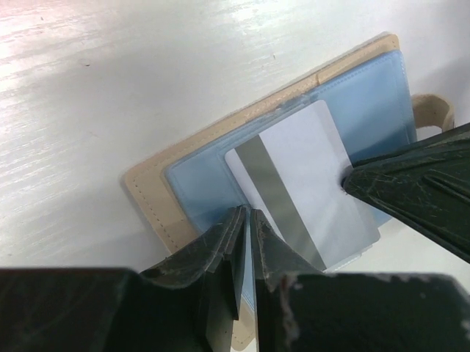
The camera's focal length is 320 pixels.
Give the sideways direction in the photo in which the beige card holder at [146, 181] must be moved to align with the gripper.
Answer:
right
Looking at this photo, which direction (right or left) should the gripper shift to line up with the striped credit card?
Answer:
right
